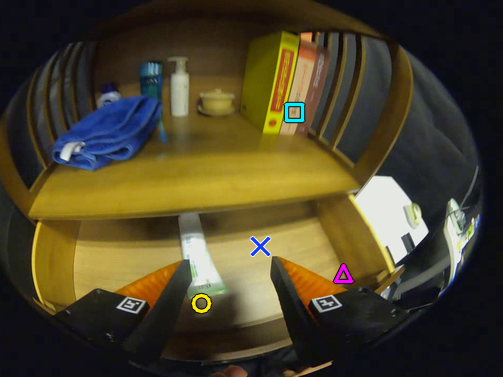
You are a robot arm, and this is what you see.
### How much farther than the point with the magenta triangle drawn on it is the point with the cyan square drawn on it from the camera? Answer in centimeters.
Taking the point with the magenta triangle drawn on it as the reference, the point with the cyan square drawn on it is farther away by 6.9 centimetres.

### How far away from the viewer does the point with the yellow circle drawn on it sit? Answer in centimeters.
The point with the yellow circle drawn on it appears at a camera distance of 19.0 centimetres.

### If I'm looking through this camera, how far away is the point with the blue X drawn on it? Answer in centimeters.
From the viewpoint of this photo, the point with the blue X drawn on it is 27.8 centimetres away.

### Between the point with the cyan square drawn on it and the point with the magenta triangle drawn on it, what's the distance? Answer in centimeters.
A straight line from the point with the cyan square drawn on it to the point with the magenta triangle drawn on it would be 38.4 centimetres long.

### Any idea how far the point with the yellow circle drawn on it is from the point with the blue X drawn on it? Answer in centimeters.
Measured point to point, the point with the yellow circle drawn on it and the point with the blue X drawn on it are 14.6 centimetres apart.

